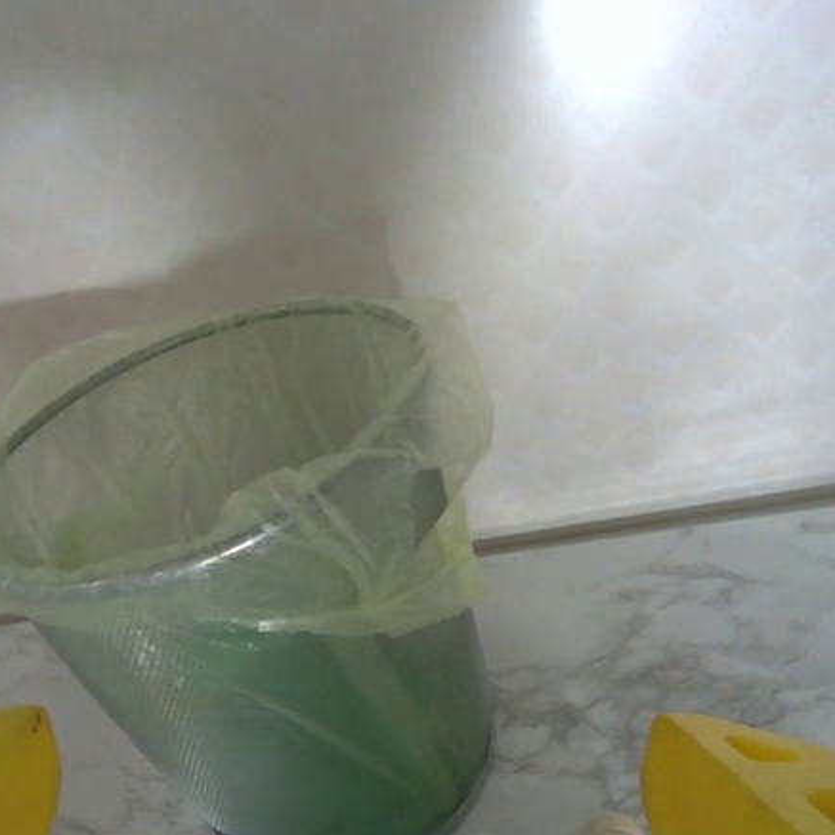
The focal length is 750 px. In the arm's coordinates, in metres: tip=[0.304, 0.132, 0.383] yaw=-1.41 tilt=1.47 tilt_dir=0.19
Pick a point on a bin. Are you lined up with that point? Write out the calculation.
Bin: at (251, 627)
Spot straight below the gripper: below the picture
Error right in the picture ~ -0.083 m
Error up in the picture ~ 0.171 m
Picture right, in the arm's axes = (cos(yaw), sin(yaw)) = (cos(-1.41), sin(-1.41)) = (0.160, -0.987)
Picture up, in the arm's axes = (-sin(yaw), cos(yaw)) = (0.987, 0.160)
Move = error right * picture right + error up * picture up = -0.083 * (0.160, -0.987) + 0.171 * (0.987, 0.160) = (0.155, 0.109) m
Target = tip + move = (0.304, 0.132) + (0.155, 0.109) = (0.459, 0.241) m
Distance to move = sqrt(0.155**2 + 0.109**2) = 0.189 m
Lined up (within 0.02 m)? 0.189 >= 0.02, so no
